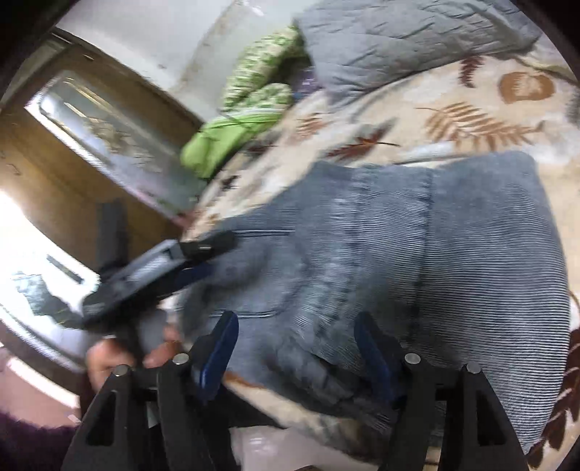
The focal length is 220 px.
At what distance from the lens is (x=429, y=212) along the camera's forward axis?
5.43 inches

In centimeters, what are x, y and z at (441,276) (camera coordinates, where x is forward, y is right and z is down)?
(11.5, 9.1, 1.3)

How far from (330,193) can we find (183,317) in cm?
26.0

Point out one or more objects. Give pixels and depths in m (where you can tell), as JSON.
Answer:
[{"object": "wooden door", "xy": [90, 144]}, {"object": "jeans", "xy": [435, 254], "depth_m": 0.124}]

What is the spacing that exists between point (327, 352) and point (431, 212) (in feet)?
0.413

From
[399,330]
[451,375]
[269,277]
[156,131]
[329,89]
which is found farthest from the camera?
[156,131]

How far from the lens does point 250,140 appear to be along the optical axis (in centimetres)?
60.2

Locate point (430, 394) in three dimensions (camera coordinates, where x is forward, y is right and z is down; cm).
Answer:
(5.2, 4.5, 4.5)

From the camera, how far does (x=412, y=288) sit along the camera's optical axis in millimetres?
127

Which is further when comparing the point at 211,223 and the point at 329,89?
the point at 211,223

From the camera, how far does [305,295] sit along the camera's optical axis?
188 millimetres

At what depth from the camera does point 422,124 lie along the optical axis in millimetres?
217

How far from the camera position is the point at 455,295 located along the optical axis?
104 mm

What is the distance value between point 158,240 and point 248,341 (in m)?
0.974

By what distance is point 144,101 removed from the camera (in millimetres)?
804

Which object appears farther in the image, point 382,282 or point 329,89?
point 329,89

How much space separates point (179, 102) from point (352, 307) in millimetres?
1407

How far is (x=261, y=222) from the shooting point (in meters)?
0.268
